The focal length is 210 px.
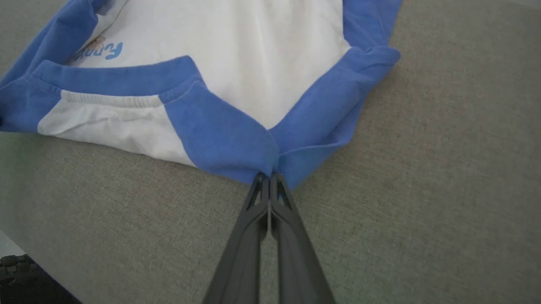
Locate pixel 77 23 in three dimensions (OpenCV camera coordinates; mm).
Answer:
(-189, -126, 195)

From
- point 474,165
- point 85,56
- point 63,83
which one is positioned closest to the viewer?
point 474,165

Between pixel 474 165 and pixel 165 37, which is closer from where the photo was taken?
pixel 474 165

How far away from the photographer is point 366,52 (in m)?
0.16

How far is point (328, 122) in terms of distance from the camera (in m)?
0.15

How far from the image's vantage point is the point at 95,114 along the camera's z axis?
6.87 inches

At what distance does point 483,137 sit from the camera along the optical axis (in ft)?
0.50

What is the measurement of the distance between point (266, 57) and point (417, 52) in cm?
13.4

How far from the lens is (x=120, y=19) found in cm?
22.8

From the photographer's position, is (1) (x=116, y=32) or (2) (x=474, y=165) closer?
(2) (x=474, y=165)

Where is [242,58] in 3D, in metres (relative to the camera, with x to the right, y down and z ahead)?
(-0.023, -0.083, 0.187)

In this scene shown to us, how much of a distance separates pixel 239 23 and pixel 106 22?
151mm

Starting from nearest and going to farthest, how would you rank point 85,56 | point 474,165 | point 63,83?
point 474,165
point 63,83
point 85,56

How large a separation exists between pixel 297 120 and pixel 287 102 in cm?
3.1

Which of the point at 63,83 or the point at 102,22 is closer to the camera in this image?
the point at 63,83

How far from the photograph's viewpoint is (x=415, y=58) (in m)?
0.18

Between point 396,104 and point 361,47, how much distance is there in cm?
5.8

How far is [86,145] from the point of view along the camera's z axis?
19.5 centimetres

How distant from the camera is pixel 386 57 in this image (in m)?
0.16

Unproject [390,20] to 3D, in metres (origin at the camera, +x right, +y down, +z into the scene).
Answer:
(0.117, -0.125, 0.195)

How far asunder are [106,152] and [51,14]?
0.654 ft

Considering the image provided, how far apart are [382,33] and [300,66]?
8.2 centimetres

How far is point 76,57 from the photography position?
0.696ft
